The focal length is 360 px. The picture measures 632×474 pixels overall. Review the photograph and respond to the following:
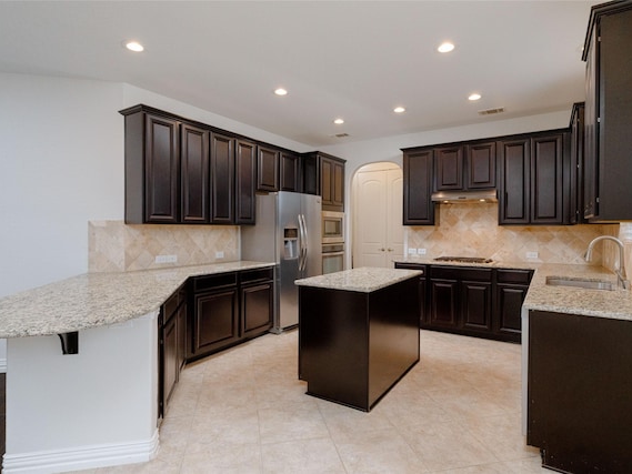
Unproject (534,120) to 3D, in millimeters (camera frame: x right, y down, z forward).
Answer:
(2713, -1446, 4420)

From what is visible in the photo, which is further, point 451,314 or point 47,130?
point 451,314

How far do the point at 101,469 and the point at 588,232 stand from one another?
16.6 feet

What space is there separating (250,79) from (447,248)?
3381mm

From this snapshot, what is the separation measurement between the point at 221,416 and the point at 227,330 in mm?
1360

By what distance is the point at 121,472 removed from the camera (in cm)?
191

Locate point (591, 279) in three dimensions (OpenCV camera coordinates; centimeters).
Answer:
(235, 36, 304)

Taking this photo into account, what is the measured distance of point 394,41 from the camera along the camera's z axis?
268cm

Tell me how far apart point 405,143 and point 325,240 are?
187 cm

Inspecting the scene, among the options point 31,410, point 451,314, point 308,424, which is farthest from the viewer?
point 451,314

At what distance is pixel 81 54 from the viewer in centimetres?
291

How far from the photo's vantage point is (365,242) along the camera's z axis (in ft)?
22.1

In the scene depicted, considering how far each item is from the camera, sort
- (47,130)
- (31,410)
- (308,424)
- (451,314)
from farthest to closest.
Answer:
(451,314) > (47,130) > (308,424) > (31,410)

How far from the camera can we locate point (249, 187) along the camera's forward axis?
4.42 m

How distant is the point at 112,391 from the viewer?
1993 mm

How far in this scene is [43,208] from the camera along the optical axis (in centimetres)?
331

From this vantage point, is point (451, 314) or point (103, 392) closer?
point (103, 392)

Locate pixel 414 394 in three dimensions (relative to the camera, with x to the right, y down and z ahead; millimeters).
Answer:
(778, 1239, 2809)

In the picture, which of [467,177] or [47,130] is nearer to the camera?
[47,130]

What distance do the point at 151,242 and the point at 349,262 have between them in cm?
326

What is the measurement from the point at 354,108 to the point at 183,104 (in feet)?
6.38

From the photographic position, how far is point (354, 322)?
2.59 meters

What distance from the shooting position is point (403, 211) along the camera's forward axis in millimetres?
4998
